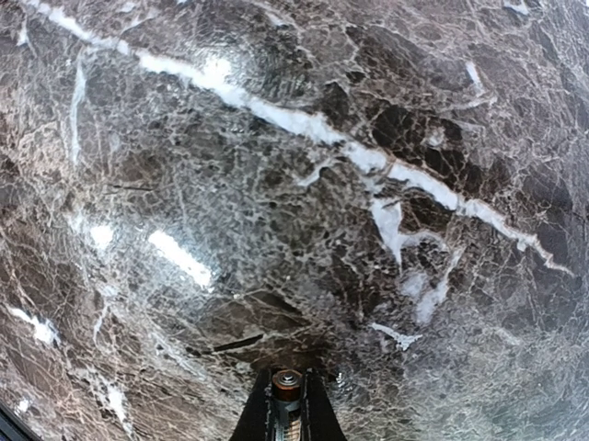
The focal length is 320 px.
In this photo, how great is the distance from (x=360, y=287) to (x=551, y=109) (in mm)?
94

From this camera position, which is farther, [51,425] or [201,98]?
[51,425]

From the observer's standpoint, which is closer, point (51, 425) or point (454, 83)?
point (454, 83)

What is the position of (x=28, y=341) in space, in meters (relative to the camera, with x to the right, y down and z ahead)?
(-0.113, 0.052, 0.099)

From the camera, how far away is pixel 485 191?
8.5cm

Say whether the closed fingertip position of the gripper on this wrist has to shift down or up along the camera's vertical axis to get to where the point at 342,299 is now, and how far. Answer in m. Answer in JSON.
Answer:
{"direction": "up", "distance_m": 0.029}

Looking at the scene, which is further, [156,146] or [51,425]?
[51,425]

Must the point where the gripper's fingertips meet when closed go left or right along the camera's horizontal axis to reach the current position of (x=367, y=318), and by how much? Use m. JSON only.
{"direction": "right", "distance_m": 0.025}

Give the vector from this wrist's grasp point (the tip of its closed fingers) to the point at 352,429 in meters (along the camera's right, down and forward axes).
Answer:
(0.025, 0.026, 0.006)

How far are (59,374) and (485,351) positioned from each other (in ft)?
0.564

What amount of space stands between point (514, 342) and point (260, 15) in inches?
5.64

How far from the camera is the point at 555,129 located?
0.080 metres

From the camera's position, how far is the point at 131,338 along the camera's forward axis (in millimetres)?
96

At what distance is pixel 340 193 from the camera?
0.086 m

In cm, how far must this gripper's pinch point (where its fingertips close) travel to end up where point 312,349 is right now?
1.4

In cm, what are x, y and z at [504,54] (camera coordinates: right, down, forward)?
(7.3, -5.5, 7.7)

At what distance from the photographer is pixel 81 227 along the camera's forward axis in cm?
9.0

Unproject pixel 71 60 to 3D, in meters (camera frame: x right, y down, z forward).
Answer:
(-0.074, -0.055, 0.081)

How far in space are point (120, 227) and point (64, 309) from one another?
0.044 metres

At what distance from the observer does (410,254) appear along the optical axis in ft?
0.289

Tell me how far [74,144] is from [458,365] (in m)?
0.153

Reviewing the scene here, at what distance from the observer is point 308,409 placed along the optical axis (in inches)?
2.71

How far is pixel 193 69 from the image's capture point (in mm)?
82

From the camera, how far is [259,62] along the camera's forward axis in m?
0.081

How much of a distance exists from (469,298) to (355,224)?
4.8 cm
